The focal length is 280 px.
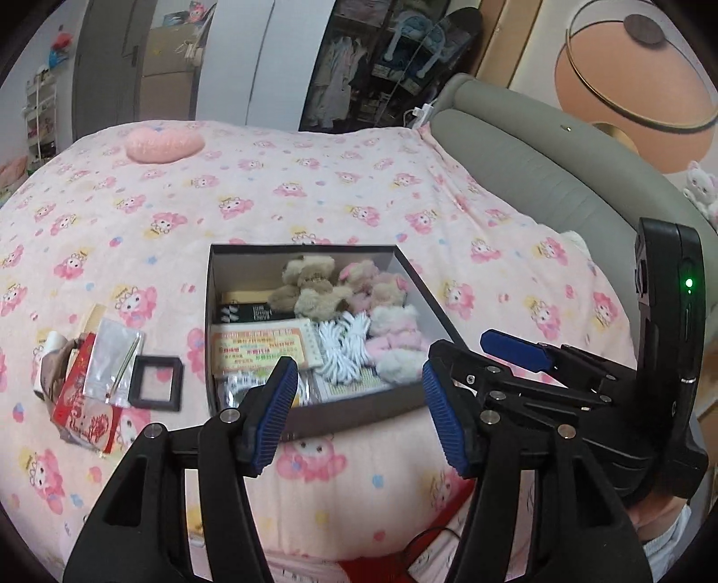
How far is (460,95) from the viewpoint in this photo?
3.539 feet

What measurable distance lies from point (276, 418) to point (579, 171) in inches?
39.99

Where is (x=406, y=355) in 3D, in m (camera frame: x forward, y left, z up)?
(0.325, -0.059, -0.076)

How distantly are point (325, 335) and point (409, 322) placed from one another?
0.110 m

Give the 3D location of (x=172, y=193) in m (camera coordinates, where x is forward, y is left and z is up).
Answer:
(0.528, 0.449, 0.240)

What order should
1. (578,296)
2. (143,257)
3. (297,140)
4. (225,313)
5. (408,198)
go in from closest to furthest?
(225,313) → (143,257) → (578,296) → (408,198) → (297,140)

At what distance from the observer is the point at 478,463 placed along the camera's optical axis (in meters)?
0.060

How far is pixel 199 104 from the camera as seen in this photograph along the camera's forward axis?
133.2cm

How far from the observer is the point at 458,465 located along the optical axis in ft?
0.212

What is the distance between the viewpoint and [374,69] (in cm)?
149.5

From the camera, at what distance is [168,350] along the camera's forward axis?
0.994 feet

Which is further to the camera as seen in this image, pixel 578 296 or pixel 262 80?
pixel 262 80

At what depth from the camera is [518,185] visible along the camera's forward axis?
0.785m

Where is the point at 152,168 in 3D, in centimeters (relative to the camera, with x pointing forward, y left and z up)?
(59.8, 61.6, 37.5)

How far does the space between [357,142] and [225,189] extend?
678 millimetres

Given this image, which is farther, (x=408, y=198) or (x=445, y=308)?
(x=408, y=198)

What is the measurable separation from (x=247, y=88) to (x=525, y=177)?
174.8 cm

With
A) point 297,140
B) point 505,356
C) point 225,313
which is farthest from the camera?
point 297,140

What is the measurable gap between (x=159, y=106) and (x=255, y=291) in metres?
2.017

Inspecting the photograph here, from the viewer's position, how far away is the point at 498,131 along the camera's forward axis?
0.907 metres

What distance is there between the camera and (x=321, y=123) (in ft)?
5.754

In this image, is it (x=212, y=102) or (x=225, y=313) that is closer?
(x=225, y=313)
